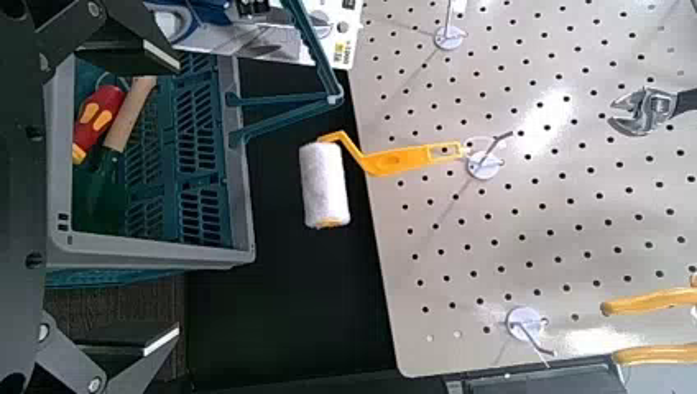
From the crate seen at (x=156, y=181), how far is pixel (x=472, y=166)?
34.5 cm
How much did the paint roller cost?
I can't tell the roller's price from the photo.
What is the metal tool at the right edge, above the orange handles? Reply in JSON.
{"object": "adjustable wrench"}
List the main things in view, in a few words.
Paint roller, pegboard, hooks, crate, adjustable wrench, hand tools
